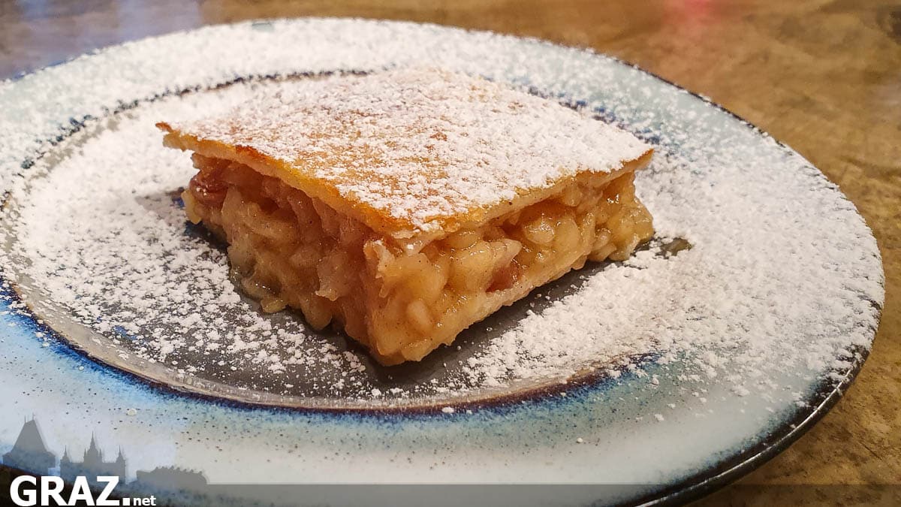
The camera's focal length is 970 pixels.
How long do you think the golden brown pastry top at column 414, row 144 is?
4.8 in.
distance camera the golden brown pastry top at column 414, row 144
9.4 in.
